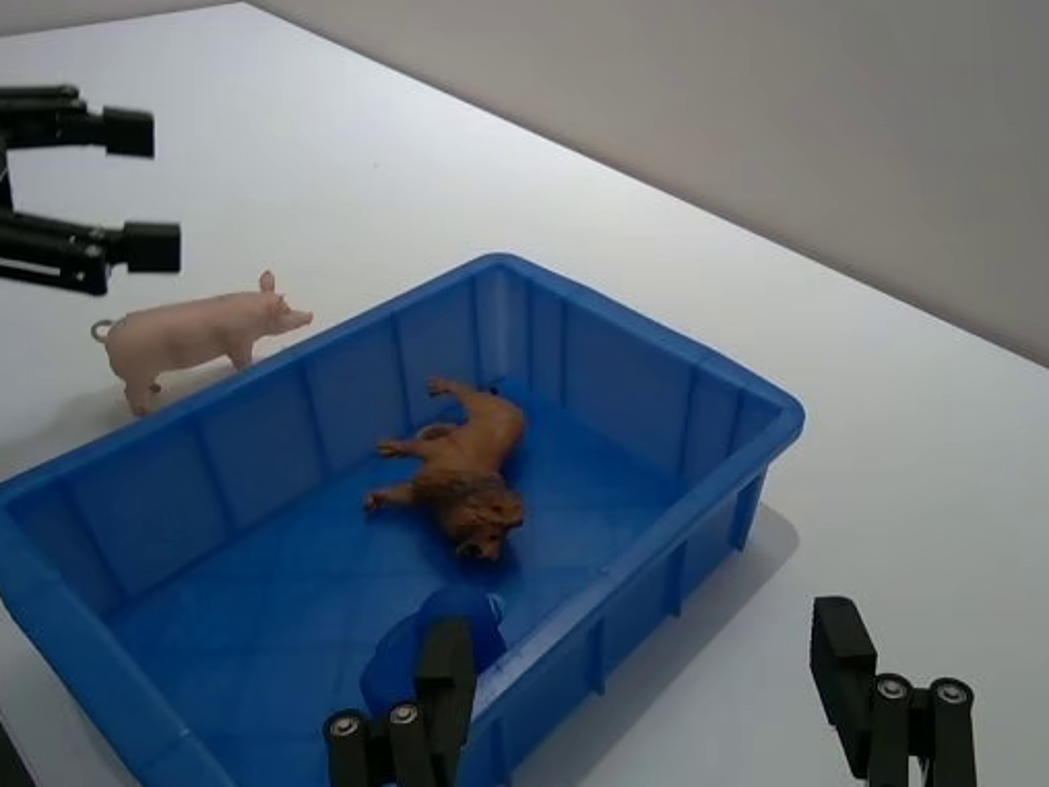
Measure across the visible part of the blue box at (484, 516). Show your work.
Actual span ≈ 25.0 cm
Opposite edges: (93, 722), (753, 376)
Apparent span = √((753 - 93)² + (722 - 376)²) = 745 px
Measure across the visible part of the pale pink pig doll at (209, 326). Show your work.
Actual span ≈ 8.1 cm
Opposite edges: (113, 371), (278, 295)
Apparent span = √((278 - 113)² + (371 - 295)²) = 182 px
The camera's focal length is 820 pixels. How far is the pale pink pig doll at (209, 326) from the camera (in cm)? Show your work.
Distance from the camera = focal length × actual span / apparent span = 820 × 8.1 / 182 = 36.5 cm
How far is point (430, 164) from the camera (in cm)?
62.7
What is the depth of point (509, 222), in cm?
56.9
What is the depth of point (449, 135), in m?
0.667
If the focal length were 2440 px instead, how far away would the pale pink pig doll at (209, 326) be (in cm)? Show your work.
Distance from the camera = focal length × actual span / apparent span = 2440 × 8.1 / 182 = 108.6 cm
